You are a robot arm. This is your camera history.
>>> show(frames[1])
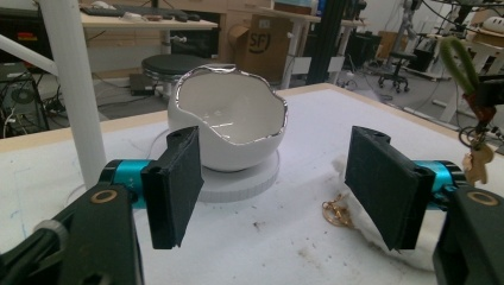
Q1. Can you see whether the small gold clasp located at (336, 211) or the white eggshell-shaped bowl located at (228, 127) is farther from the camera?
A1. The white eggshell-shaped bowl

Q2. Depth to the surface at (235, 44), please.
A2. ~9.0 feet

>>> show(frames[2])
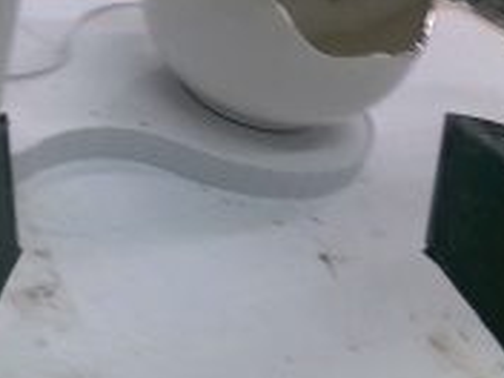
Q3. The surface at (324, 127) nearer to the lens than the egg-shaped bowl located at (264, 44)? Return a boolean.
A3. False

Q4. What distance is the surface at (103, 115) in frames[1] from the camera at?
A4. ~5.4 feet

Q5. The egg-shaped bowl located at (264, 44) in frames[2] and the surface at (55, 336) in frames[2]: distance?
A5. ~0.4 feet

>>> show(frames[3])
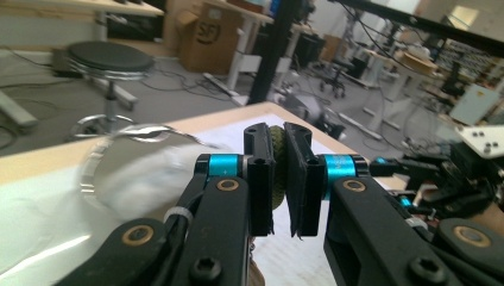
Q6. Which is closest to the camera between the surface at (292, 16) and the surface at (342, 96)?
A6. The surface at (292, 16)

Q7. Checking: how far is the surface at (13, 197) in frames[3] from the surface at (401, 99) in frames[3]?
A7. ~9.8 feet

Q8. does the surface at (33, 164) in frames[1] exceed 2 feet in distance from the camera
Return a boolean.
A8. False

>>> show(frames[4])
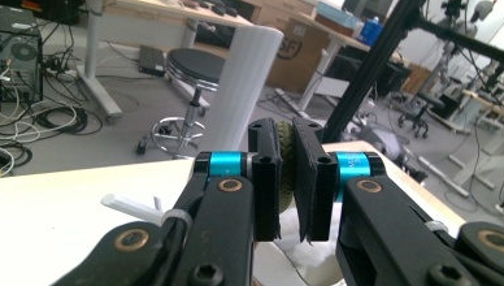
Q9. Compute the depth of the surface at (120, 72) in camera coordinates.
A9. ~6.4 feet

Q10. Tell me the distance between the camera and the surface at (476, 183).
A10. ~8.8 feet

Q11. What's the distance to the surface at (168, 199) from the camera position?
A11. ~1.2 feet

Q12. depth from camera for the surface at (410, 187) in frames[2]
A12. ~1.1 feet

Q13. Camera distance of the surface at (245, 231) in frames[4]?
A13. ~0.2 feet

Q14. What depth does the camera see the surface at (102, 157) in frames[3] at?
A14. ~0.8 feet

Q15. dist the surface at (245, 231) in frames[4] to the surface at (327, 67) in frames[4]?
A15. ~8.0 feet

